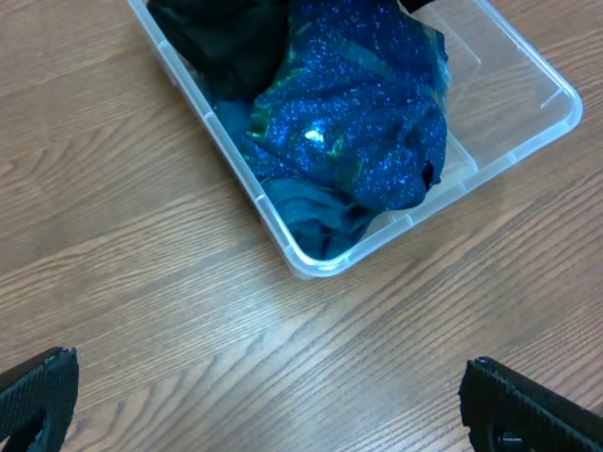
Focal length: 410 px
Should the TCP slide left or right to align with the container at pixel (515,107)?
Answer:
Right
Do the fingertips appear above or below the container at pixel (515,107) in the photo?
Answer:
Below
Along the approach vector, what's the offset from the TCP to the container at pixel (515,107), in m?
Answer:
Roughly 0.313 m
